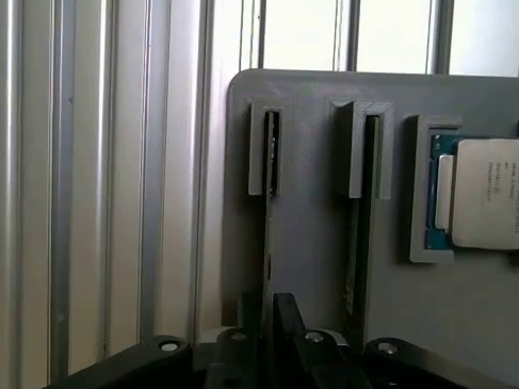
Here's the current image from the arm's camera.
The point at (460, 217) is 0.021 m above the table.
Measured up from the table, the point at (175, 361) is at 0.088 m.
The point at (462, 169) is 0.021 m above the table.
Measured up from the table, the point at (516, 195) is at 0.021 m.
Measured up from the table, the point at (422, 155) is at 0.018 m.
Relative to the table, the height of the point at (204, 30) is 0.000 m.
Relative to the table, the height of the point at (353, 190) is 0.030 m.
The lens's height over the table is 0.181 m.
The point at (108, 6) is 0.000 m above the table.
